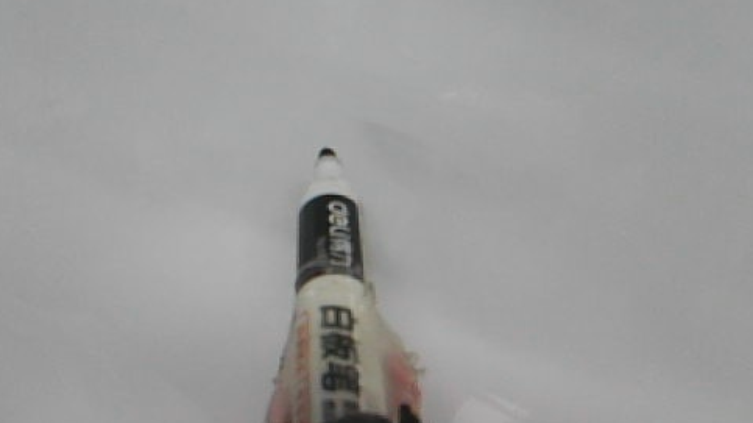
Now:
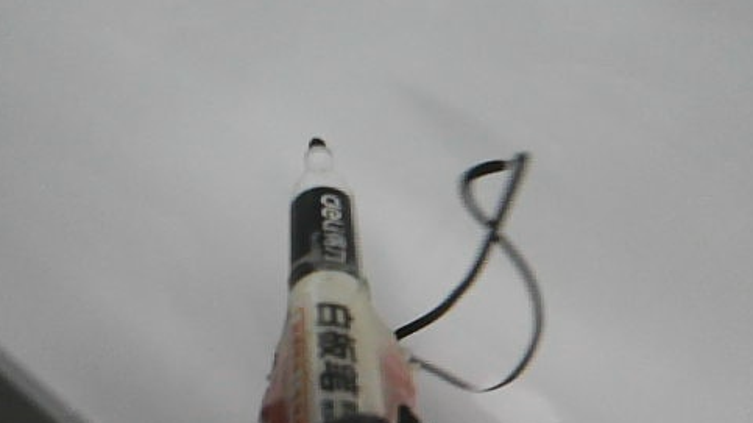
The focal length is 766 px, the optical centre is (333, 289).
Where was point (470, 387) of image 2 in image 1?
hidden
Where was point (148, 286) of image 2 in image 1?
[8, 383]
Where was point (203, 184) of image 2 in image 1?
[32, 266]
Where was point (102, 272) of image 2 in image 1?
out of view
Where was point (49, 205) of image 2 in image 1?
out of view
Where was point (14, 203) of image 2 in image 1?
out of view
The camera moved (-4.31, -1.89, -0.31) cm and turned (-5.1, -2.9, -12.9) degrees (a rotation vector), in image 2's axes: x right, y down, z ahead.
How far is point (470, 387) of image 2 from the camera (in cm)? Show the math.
Match in image 1: hidden, so can't triangulate
Depth by eye ≈ 27.3 cm
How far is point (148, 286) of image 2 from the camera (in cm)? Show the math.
Match in image 1: (8, 383)
Lens distortion: small
Without the rotation = (8, 383) rotated by (5.1, 2.9, 12.9) degrees = (49, 245)
Shift in x = 49 - 148 = -99 px
Pixels from centre = 49 - 333 = -284 px
Depth = (focal length * move right - pixels from centre * move ahead) / shift = (766 * (-4.31) - (-284) * (-0.31)) / (-99) = (-3301.46 - 88.04) / (-99) = -3389.5 / (-99) = 34.2 cm
